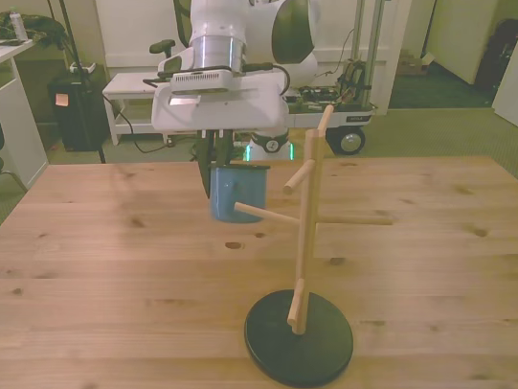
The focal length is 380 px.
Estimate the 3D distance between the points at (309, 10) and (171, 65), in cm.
23.2
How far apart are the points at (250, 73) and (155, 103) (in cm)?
15.2
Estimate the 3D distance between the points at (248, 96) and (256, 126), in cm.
4.8
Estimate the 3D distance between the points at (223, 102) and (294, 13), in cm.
17.7
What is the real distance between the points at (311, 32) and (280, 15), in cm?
5.5
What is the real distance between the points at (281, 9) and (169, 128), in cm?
25.0
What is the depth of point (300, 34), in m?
0.57
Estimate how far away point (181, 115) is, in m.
0.56
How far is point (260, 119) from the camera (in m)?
0.52
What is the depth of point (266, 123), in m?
0.52
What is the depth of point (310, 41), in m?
0.59
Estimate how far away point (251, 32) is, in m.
0.59
